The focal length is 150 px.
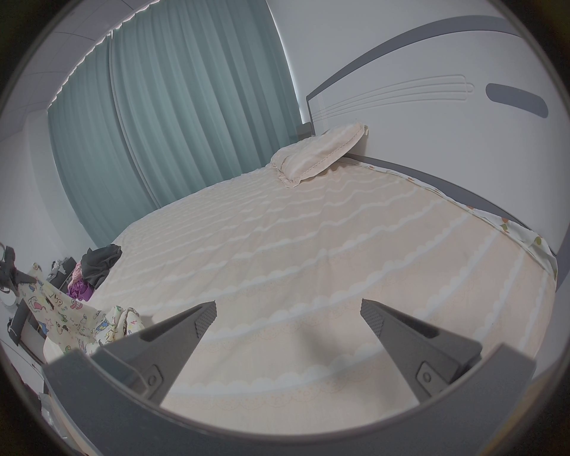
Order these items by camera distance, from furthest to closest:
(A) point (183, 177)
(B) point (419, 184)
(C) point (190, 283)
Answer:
(A) point (183, 177) → (B) point (419, 184) → (C) point (190, 283)

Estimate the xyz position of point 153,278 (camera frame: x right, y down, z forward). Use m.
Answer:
(-0.355, 0.134, 0.325)

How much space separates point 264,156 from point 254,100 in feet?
1.812

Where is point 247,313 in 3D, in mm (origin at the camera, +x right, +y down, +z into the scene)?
(-54, 121, 201)

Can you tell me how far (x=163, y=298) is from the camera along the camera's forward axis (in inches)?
10.11

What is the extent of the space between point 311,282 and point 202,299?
0.633 feet

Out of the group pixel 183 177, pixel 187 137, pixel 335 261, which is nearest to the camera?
pixel 335 261

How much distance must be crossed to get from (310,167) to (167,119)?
1491mm

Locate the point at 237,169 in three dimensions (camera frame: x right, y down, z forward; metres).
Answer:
(-0.474, -0.588, 1.433)

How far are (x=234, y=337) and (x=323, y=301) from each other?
12.9cm

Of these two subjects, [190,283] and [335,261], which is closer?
[335,261]

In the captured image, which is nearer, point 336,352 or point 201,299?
point 336,352

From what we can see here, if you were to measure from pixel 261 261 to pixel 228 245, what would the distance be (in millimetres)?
119

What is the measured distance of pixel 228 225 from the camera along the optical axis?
0.452 meters

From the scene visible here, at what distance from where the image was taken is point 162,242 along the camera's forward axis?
0.499 metres

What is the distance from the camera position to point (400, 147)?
421 millimetres

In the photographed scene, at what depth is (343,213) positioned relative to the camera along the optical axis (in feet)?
1.105

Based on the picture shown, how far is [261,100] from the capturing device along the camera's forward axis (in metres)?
1.178

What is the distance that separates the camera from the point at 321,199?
0.424 meters

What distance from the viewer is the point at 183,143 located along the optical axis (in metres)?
1.186

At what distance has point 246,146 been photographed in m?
1.346

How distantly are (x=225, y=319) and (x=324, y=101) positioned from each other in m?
1.125
